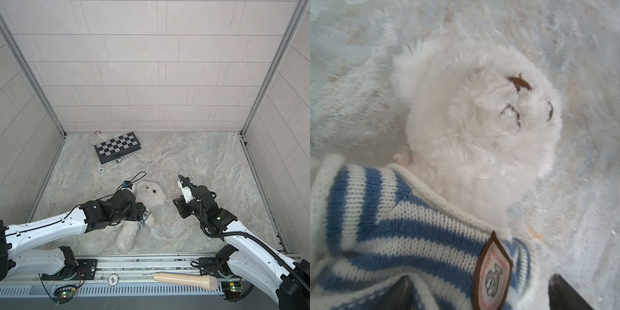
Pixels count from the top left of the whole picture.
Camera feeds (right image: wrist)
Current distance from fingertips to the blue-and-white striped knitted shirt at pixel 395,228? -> 5.1 cm
